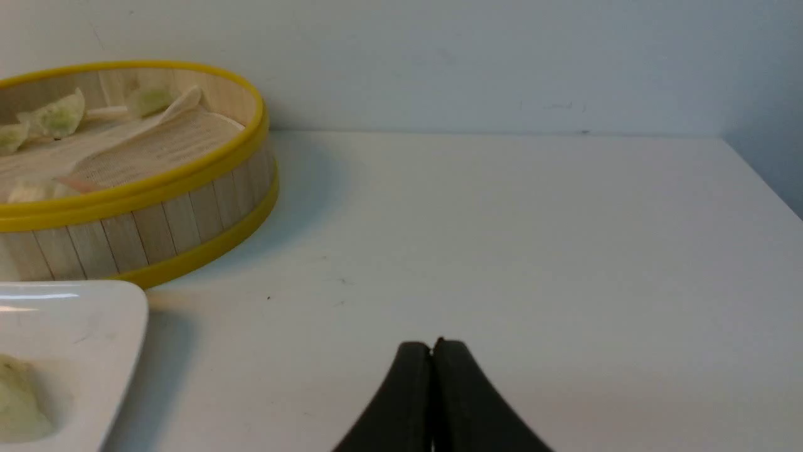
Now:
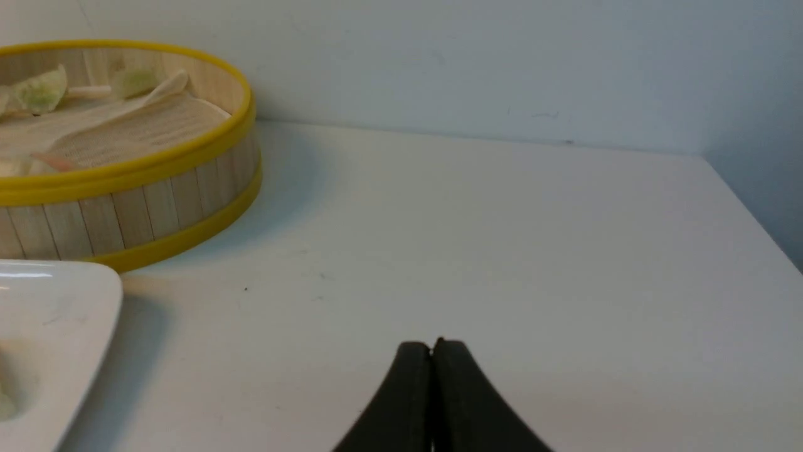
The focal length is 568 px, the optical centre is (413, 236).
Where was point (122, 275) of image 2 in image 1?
[146, 291]
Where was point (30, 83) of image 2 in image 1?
[50, 108]
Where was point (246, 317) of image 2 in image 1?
[269, 326]
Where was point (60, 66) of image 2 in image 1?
[77, 90]
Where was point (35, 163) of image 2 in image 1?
[58, 186]
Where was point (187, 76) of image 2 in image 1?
[200, 92]
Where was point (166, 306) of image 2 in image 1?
[191, 319]
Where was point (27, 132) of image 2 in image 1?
[49, 156]
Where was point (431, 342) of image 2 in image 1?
on the gripper
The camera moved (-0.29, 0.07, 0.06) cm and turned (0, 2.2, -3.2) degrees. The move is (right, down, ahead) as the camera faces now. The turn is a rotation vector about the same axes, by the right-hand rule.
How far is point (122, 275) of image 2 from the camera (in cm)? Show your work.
In image 1: (146, 291)
Lens distortion: small
Without the rotation = (146, 291) rotated by (0, -2.2, 3.2) degrees = (116, 276)
Disparity in x = 116 - 122 = -6 px, too small to triangulate
Estimated depth ≈ 35.9 cm
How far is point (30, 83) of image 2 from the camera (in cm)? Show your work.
In image 1: (50, 108)
Lens distortion: small
Without the rotation = (50, 108) rotated by (0, -2.2, 3.2) degrees = (27, 84)
Disparity in x = 27 - 30 = -3 px, too small to triangulate
Estimated depth ≈ 47.8 cm
